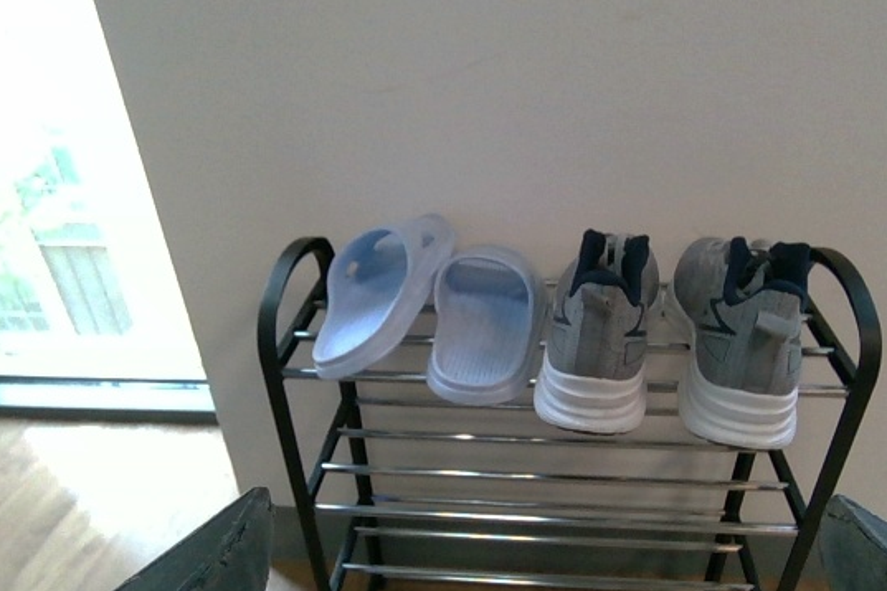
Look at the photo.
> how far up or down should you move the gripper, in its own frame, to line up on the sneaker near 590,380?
Down: 0.175 meters.
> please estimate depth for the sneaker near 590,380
About 0.469 meters.
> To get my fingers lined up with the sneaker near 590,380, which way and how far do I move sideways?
Right: 0.059 meters.
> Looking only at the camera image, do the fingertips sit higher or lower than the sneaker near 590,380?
Lower.
